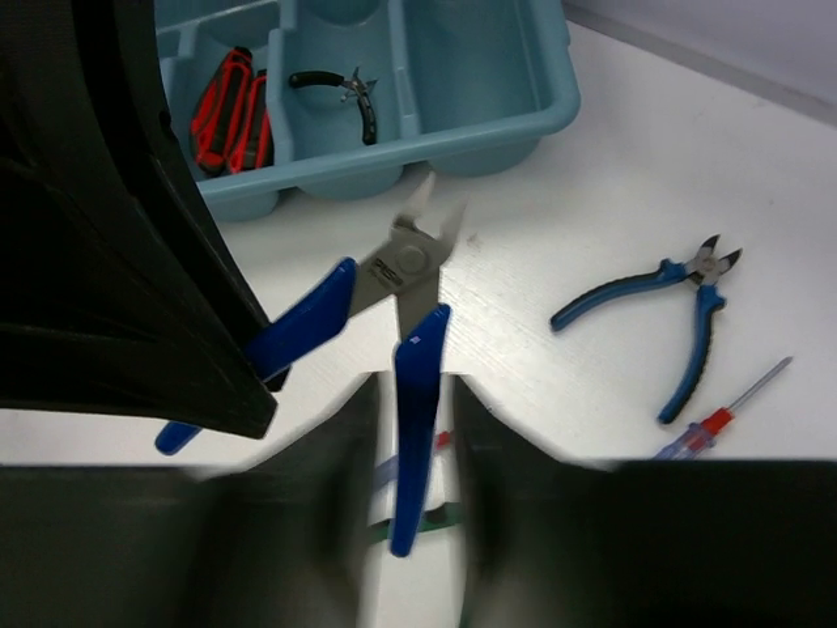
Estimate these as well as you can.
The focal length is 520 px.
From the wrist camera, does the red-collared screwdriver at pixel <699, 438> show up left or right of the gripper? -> To center on the red-collared screwdriver at pixel <699, 438>, the arm must translate right.
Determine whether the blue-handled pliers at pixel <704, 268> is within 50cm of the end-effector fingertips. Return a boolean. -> true
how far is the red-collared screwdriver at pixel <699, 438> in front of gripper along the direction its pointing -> Only counting the approach direction, the red-collared screwdriver at pixel <699, 438> is forward of the fingertip plane by 8.4cm.
